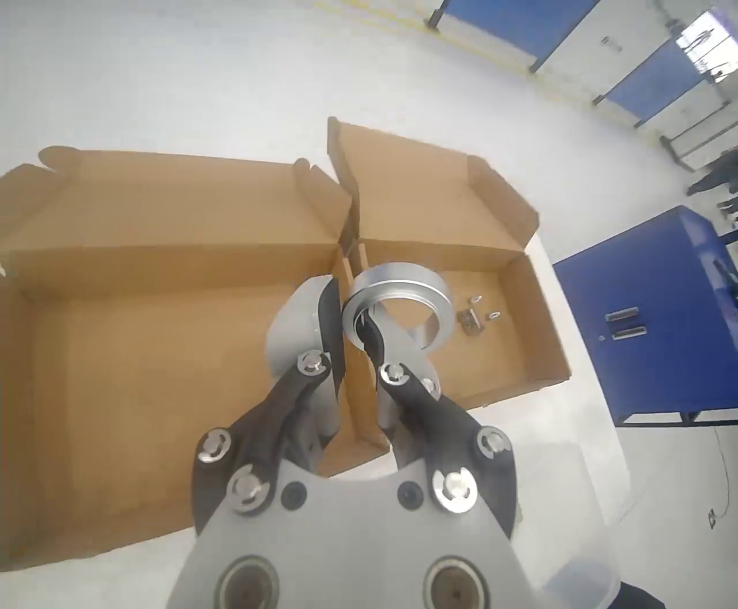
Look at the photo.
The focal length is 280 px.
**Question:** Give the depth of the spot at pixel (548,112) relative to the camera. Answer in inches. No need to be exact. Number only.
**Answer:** 110

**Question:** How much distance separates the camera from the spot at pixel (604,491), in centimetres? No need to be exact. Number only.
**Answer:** 45

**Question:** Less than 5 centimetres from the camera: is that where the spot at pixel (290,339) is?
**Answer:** no

